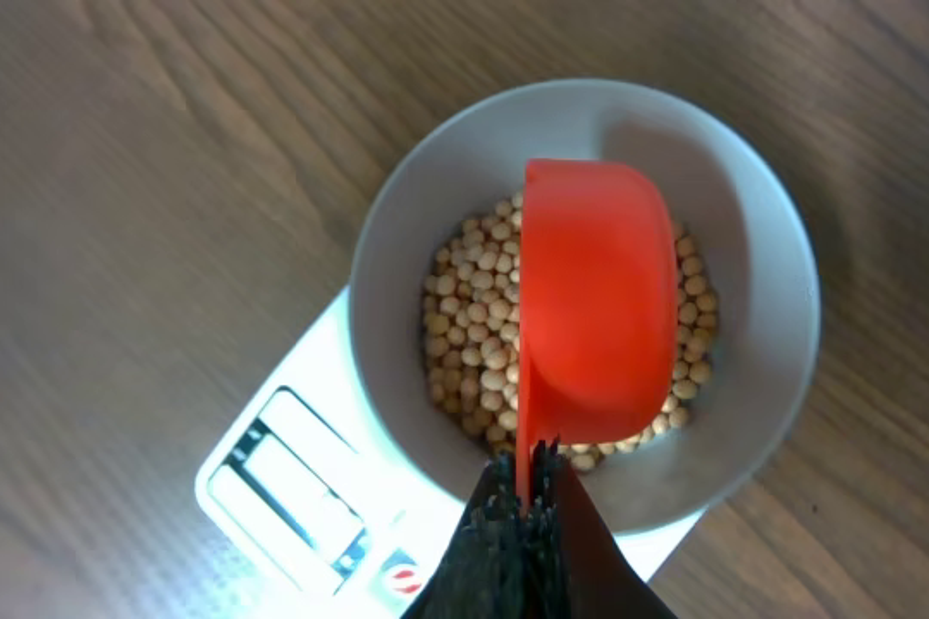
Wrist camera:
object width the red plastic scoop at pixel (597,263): 32 mm
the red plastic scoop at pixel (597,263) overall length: 61 mm
